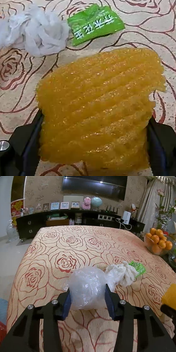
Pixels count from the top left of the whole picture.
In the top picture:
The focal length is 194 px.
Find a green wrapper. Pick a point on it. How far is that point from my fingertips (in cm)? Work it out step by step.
Where the fingertips would meet: at (95, 115), depth ≈ 12.9 cm
Green wrapper: at (96, 25), depth ≈ 21.1 cm
Ahead = object depth - fingertip depth = 21.1 - 12.9 = 8.2 cm
Right of the fingertips ≈ 0.1 cm
Down from the fingertips ≈ -7.7 cm
Straight-line distance = √(ahead² + right² + down²) = √(8.2² + 0.1² + (-7.7)²) = 11.2 cm
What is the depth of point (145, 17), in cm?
24.4
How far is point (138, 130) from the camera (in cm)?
8.9
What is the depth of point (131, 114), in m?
0.089
